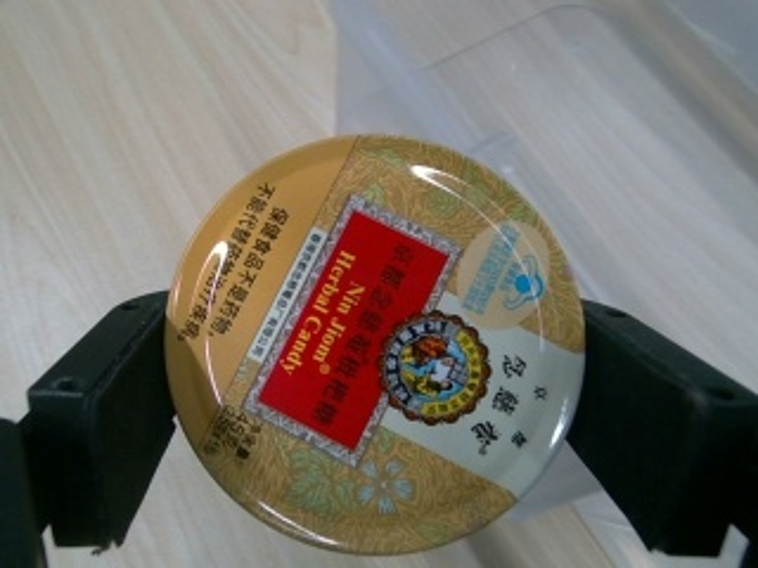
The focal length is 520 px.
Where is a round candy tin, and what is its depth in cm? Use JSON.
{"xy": [377, 325], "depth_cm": 8.1}
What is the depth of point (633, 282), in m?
0.24
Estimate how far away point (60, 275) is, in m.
0.24
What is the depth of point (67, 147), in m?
0.26
